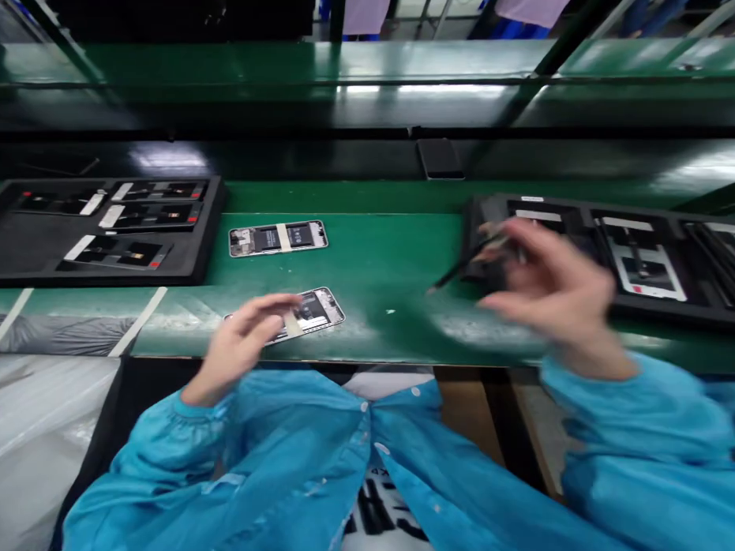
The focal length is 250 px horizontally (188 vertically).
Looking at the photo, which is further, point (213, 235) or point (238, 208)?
point (238, 208)

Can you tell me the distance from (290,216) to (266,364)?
17.47 inches

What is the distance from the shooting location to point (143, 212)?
0.353m

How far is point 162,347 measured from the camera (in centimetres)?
30.8

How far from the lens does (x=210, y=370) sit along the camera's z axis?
220 mm

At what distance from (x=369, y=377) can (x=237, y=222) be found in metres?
0.483

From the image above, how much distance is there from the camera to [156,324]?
0.315 meters

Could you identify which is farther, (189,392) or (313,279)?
(313,279)

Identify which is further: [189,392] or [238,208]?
[238,208]

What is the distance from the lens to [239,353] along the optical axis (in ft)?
0.720

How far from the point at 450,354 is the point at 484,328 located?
7.1 centimetres

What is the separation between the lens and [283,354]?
337mm

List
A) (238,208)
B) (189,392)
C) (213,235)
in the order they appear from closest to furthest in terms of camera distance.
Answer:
(189,392) → (213,235) → (238,208)

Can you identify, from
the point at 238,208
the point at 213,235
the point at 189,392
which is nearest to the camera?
the point at 189,392

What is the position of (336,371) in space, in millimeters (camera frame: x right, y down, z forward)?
(-78, 306, 595)

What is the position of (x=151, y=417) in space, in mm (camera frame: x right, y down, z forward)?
(-235, 210, 227)

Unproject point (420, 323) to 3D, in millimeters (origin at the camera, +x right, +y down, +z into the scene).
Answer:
(73, 94, 395)

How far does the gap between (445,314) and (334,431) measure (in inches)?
10.26

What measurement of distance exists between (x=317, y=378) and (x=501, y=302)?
0.423 meters

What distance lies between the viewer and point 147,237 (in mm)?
350

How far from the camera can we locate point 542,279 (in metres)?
0.245

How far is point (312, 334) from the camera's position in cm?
34.9

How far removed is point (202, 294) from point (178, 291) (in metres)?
0.042
